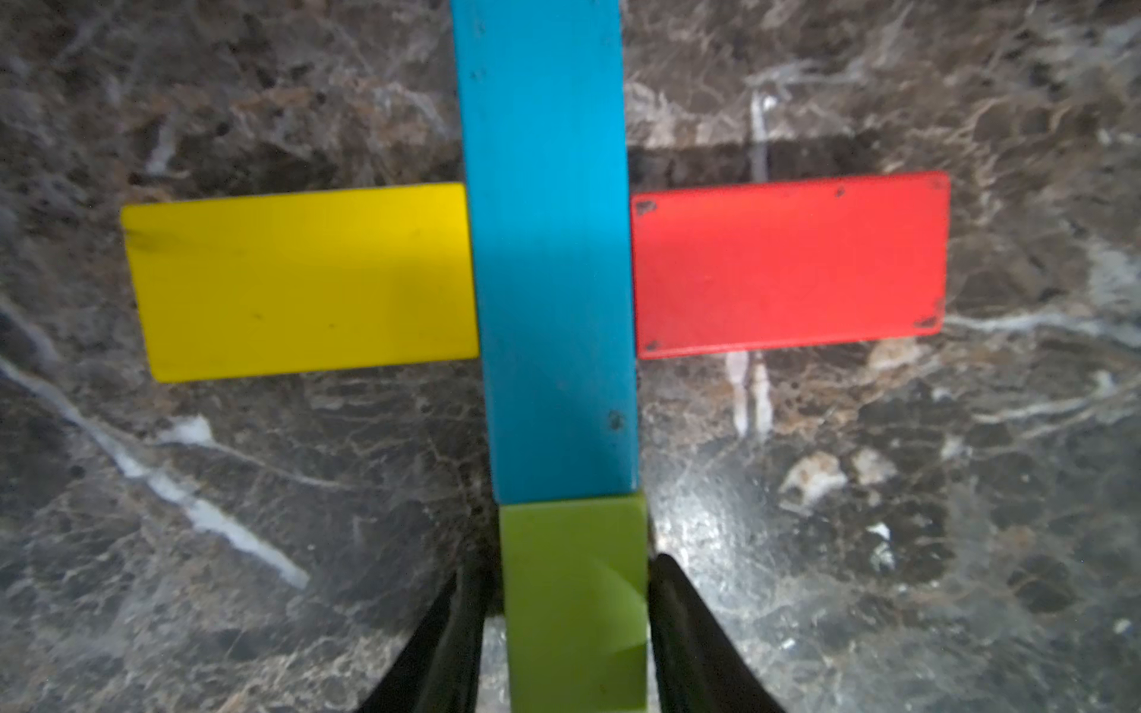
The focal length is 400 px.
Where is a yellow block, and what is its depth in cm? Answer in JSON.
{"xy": [303, 280], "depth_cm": 7.2}
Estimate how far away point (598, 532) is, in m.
0.08
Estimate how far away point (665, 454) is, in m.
0.09
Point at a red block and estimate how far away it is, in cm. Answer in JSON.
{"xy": [802, 263], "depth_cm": 7.5}
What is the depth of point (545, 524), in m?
0.08
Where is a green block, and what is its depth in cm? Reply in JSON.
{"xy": [576, 560], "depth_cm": 8.1}
